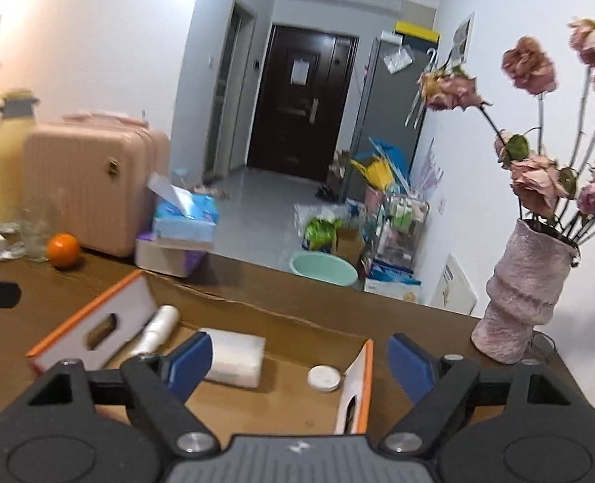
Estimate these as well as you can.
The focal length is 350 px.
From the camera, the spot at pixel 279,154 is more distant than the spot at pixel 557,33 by 14 feet.
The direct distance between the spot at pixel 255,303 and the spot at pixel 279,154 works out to 15 feet.
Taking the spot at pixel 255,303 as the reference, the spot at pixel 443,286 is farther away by 3 feet.
